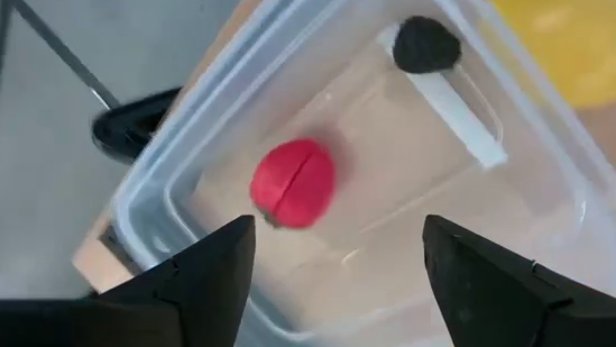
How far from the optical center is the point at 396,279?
9.04 inches

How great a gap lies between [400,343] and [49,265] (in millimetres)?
2424

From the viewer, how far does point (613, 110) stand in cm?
15.2

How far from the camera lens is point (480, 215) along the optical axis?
0.631 ft

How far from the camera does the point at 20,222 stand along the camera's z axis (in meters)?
2.059

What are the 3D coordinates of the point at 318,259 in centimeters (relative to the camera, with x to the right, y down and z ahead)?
(0.7, 5.9, 24.8)

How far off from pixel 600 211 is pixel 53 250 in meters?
2.438

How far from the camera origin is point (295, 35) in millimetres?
180

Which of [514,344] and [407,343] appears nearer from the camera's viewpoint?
[514,344]

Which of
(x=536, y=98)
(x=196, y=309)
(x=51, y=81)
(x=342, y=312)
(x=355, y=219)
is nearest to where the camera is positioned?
(x=196, y=309)

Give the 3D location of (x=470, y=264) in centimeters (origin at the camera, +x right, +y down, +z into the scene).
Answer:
(3.6, 2.0, 8.0)

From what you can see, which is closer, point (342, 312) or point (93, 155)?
point (342, 312)

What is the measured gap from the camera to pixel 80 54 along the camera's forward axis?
1370 millimetres

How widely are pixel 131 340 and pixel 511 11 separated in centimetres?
15.7

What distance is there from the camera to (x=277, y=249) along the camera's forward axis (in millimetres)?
259

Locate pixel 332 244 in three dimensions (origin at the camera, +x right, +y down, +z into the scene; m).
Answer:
(0.016, 0.046, 0.238)

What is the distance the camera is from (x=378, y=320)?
0.249 metres

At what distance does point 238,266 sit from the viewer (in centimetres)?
8.9

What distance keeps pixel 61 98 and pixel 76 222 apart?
651 mm

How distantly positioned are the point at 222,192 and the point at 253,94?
8.4 centimetres

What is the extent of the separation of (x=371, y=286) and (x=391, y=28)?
0.521ft

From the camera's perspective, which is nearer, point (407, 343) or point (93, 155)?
point (407, 343)

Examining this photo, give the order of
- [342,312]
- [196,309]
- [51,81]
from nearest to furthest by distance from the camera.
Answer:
[196,309] → [342,312] → [51,81]
